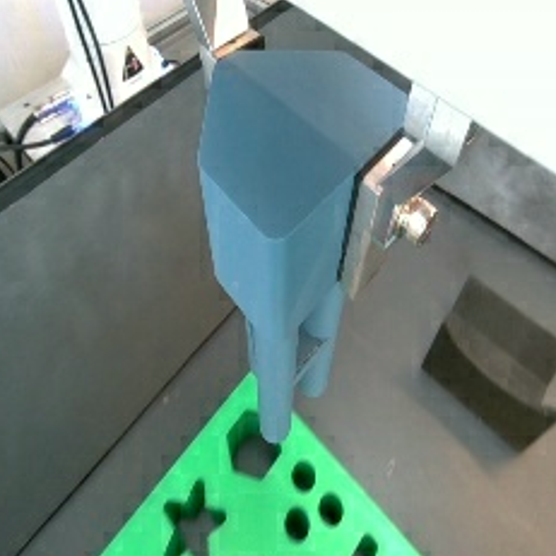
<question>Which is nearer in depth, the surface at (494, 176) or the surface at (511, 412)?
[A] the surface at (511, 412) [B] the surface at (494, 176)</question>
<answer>A</answer>
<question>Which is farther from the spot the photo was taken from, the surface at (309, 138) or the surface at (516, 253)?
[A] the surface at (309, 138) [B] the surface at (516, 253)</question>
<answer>B</answer>
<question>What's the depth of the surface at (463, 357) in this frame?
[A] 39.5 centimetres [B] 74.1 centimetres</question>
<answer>A</answer>
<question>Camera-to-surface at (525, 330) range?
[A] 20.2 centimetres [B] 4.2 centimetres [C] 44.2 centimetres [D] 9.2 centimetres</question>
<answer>C</answer>
